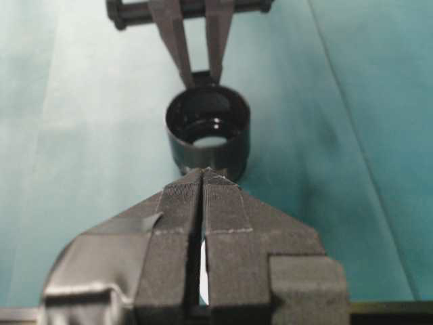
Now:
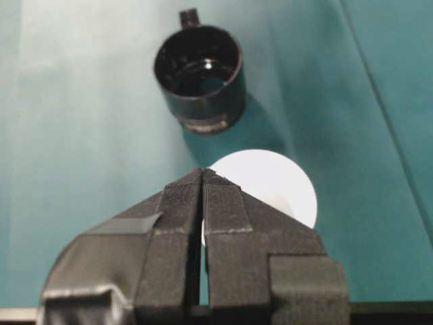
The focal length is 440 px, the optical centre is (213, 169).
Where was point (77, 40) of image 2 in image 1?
[98, 106]
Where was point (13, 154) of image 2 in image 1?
[25, 204]
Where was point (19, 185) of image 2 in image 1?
[26, 234]
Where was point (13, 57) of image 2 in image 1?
[36, 116]
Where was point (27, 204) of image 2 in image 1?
[31, 252]
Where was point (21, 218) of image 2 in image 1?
[24, 266]
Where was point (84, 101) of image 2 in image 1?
[98, 161]
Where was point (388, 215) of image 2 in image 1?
[379, 290]
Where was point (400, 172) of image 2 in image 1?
[391, 251]
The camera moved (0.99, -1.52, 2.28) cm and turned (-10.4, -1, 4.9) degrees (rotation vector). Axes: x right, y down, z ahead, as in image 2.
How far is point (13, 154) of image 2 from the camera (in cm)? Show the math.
In image 1: (25, 204)
Lens distortion: small
Corrected for the turn = (25, 204) rotated by (10.4, 1, -4.9) degrees = (34, 140)
Parallax in x = 34 - 13 = 21 px
Pixels from centre = 34 - 213 = -179 px
Depth = (focal length · move right - pixels from centre · move ahead) / parallax = (440 · 0.99 - (-179) · 2.28) / 21 = (435.6 - (-408.12)) / 21 = 843.72 / 21 = 40.2 cm
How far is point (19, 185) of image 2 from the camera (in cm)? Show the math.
In image 1: (26, 234)
Lens distortion: small
Corrected for the turn = (26, 234) rotated by (10.4, 1, -4.9) degrees = (40, 169)
Parallax in x = 40 - 19 = 21 px
Pixels from centre = 40 - 213 = -173 px
Depth = (focal length · move right - pixels from centre · move ahead) / parallax = (440 · 0.99 - (-173) · 2.28) / 21 = (435.6 - (-394.44)) / 21 = 830.04 / 21 = 39.5 cm
